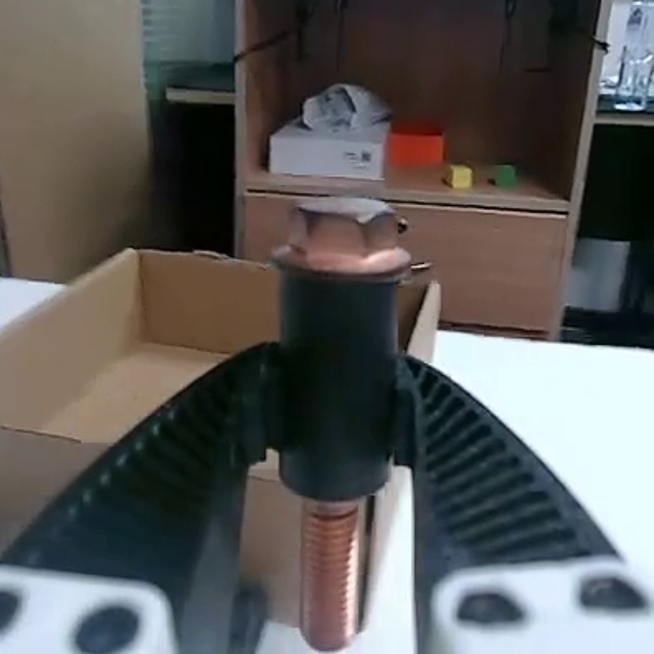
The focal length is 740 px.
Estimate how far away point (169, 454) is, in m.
0.103
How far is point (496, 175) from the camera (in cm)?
157.8
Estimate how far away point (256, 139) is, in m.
1.533
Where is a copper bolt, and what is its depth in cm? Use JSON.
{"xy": [332, 522], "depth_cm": 13.5}
